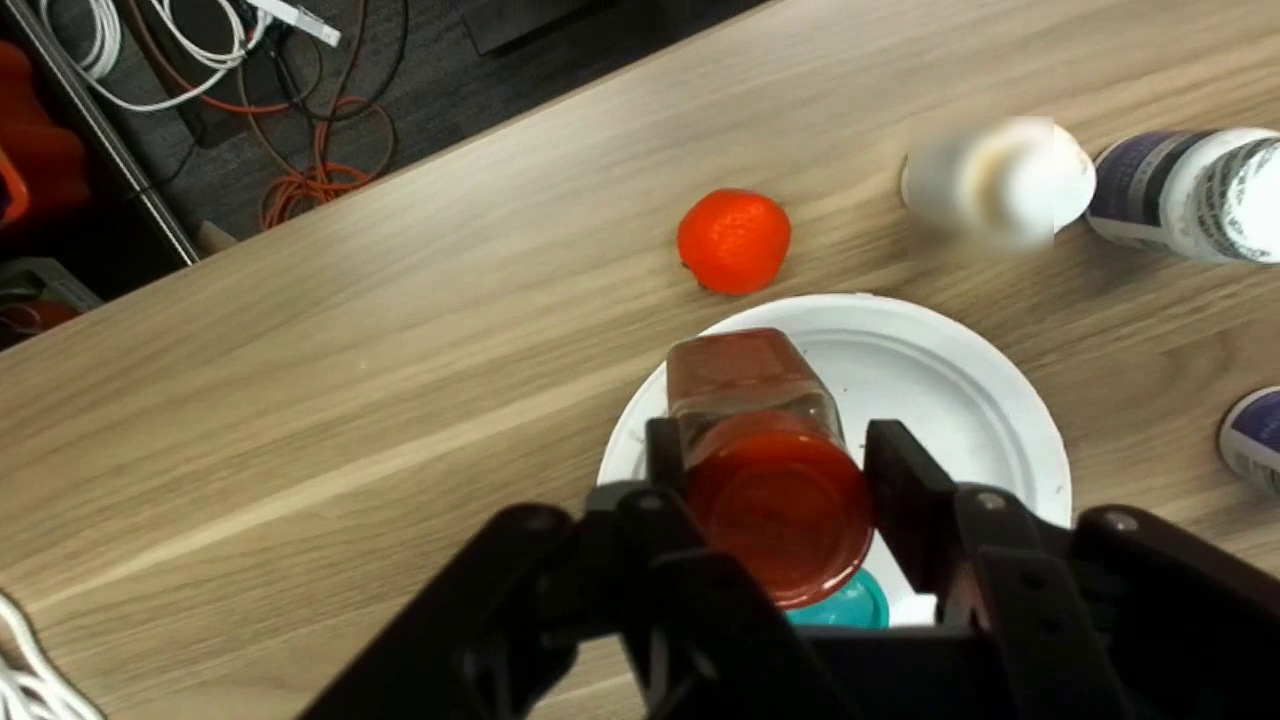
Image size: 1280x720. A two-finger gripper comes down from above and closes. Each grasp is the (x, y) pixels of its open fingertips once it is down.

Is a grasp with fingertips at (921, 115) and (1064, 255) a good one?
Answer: Yes

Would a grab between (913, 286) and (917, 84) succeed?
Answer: No

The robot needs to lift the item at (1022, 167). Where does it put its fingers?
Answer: [[978, 268], [1020, 89]]

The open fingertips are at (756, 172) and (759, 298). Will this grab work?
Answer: Yes

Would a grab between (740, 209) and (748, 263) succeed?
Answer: No

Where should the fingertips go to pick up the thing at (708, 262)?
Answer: [[663, 274], [803, 199]]

